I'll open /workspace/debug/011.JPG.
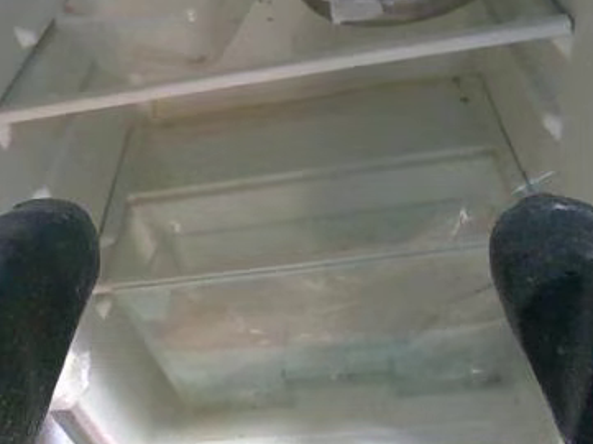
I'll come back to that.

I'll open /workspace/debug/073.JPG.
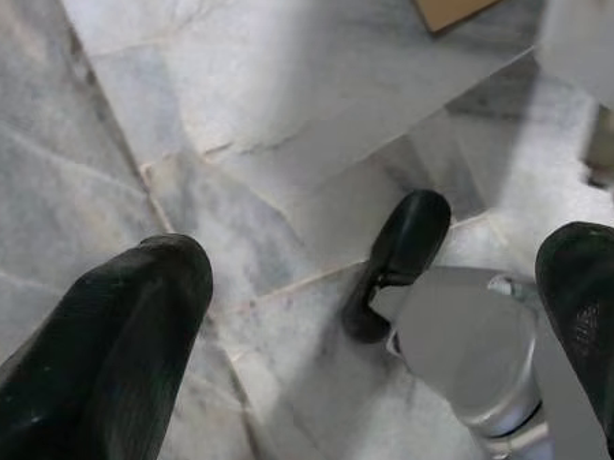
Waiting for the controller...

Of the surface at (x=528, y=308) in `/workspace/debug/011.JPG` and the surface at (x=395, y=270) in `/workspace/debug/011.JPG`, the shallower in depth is the surface at (x=528, y=308) in `/workspace/debug/011.JPG`.
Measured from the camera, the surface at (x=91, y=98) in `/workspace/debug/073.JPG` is 657 mm away.
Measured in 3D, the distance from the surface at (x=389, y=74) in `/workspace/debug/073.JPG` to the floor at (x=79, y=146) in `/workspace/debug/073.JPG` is 370 mm.
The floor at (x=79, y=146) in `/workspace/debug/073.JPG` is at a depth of 659 mm.
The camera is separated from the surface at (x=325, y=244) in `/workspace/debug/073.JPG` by 652 mm.
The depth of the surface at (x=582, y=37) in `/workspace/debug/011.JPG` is 381 mm.
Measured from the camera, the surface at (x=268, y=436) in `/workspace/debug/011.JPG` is 678 mm away.
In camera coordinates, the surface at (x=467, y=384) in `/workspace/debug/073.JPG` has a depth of 296 mm.
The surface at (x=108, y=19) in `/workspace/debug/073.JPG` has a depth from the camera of 653 mm.
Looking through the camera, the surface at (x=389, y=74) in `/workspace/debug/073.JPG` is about 637 mm away.
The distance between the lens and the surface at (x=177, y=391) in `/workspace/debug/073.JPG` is 94 mm.
